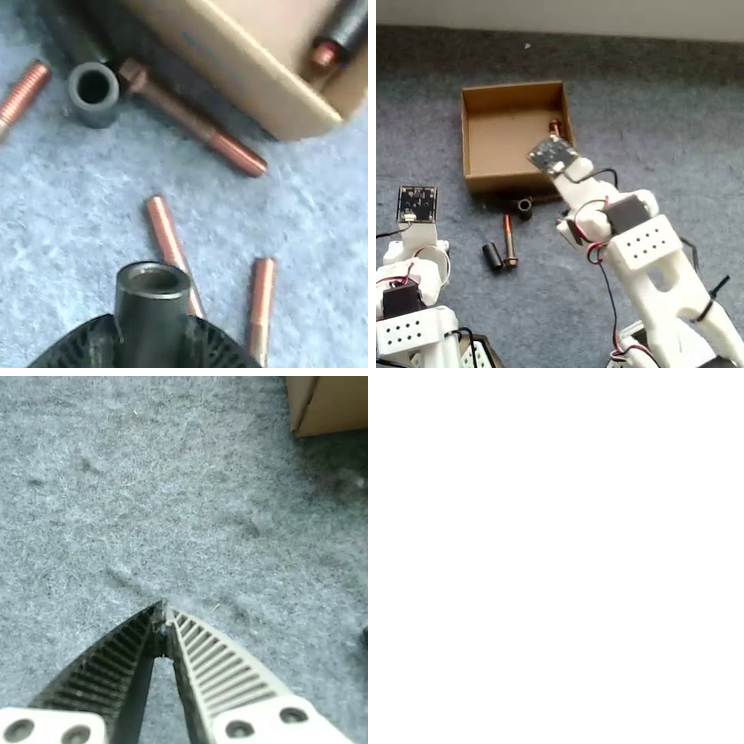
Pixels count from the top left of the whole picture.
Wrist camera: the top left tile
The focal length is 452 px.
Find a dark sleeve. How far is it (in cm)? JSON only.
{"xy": [148, 301], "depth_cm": 10.2}
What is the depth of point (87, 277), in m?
0.20
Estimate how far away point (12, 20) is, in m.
0.18
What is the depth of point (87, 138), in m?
0.19
